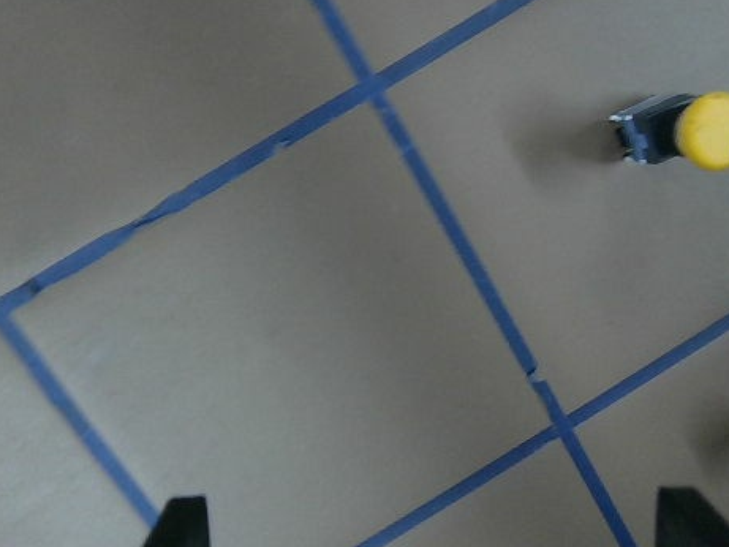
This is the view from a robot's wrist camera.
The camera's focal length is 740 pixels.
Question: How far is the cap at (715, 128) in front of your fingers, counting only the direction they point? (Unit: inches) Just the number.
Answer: 9.8

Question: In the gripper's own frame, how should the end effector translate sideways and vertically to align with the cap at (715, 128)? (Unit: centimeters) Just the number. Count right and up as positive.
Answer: (+17.0, +9.6)

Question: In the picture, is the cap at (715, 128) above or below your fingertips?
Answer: above

